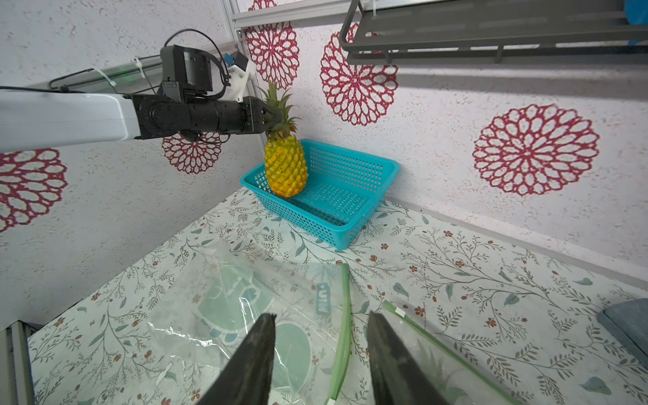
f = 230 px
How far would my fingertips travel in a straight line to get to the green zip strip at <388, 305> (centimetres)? It's 31.0 cm.
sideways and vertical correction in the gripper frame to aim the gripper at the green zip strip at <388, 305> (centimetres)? Go 10.6 cm to the right and 21.9 cm down.
